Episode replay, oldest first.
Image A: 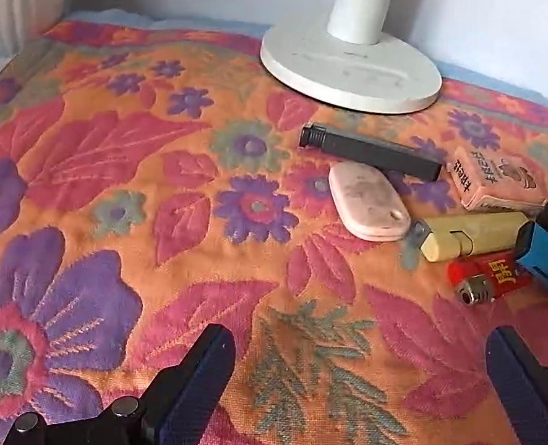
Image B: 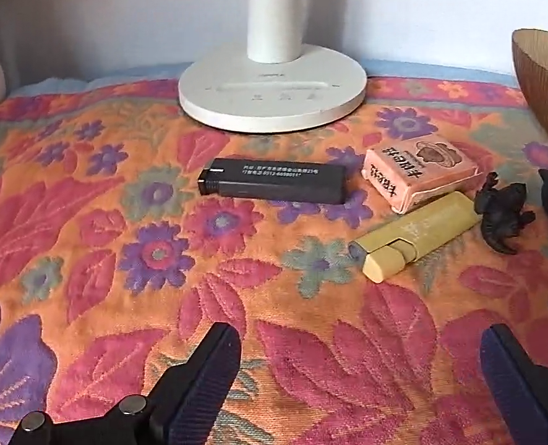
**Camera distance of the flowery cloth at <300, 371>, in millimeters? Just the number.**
137

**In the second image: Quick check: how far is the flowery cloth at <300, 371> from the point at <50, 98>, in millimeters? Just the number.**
348

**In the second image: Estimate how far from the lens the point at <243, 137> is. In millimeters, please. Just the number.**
254

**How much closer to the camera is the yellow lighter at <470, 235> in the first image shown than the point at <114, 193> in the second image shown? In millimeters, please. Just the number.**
48

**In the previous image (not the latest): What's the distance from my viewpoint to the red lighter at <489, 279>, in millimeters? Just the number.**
153

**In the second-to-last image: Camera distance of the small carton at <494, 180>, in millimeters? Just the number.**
190

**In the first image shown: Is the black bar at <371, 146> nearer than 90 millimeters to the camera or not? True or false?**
false

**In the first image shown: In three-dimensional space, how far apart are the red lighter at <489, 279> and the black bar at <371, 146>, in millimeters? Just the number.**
98

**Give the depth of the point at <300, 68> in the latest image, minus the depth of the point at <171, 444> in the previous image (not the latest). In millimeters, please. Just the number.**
234

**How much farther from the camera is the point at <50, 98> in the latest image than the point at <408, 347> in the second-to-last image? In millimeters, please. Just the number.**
179

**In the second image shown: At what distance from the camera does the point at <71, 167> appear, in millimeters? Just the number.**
235

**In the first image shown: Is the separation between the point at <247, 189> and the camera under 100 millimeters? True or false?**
false

